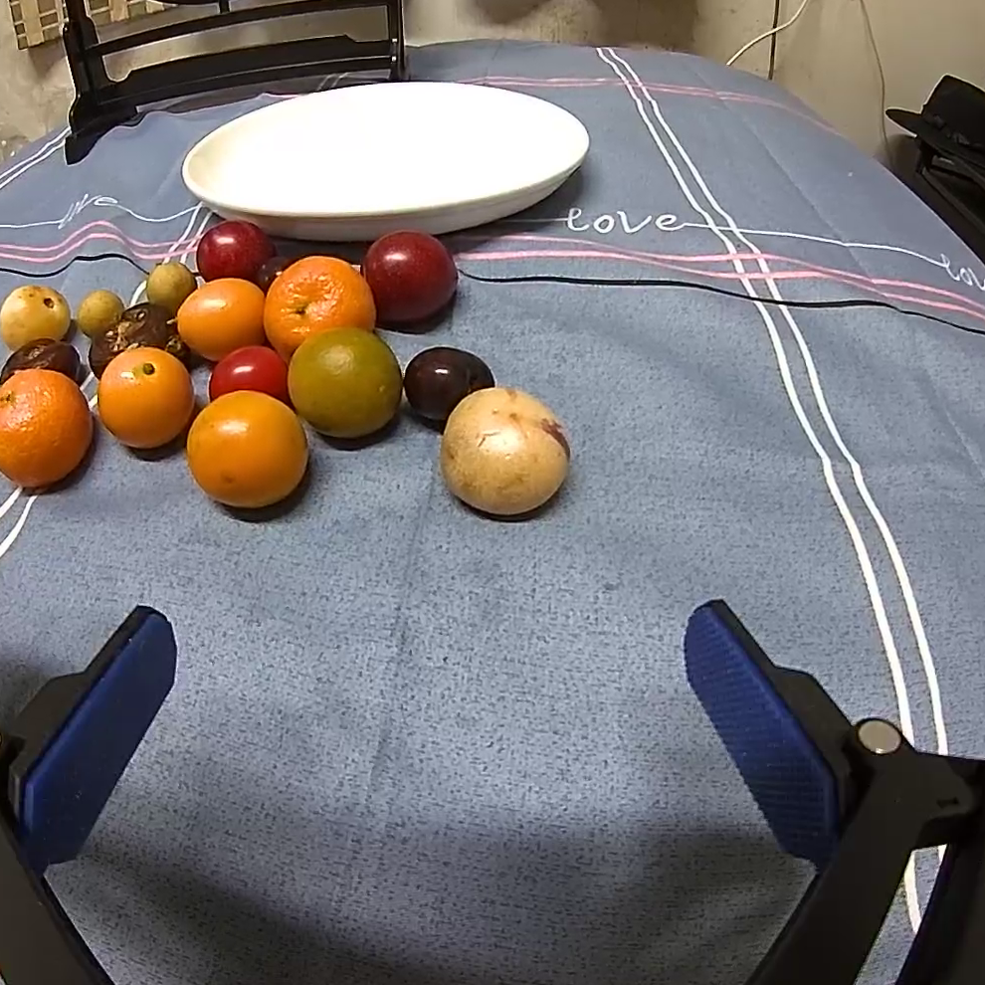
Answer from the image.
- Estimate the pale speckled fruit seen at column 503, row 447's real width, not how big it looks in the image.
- 1.5 inches
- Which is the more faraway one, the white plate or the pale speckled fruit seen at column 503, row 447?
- the white plate
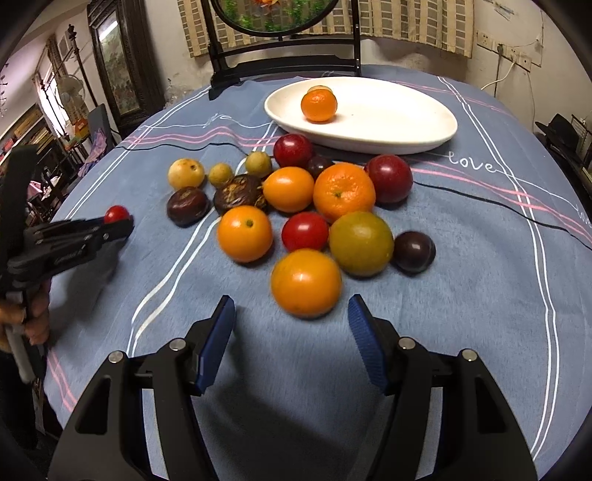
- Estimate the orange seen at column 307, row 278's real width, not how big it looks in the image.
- 1.4 inches
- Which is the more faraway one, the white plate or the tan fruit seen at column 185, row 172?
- the white plate
